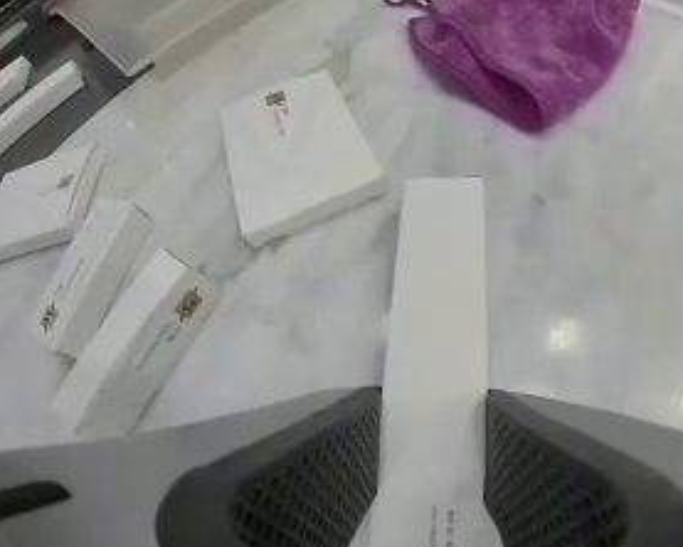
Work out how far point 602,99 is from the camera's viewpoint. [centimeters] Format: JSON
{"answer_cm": 14.7}
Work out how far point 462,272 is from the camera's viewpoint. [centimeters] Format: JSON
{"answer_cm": 11.6}
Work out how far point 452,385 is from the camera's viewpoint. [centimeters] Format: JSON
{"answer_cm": 11.1}
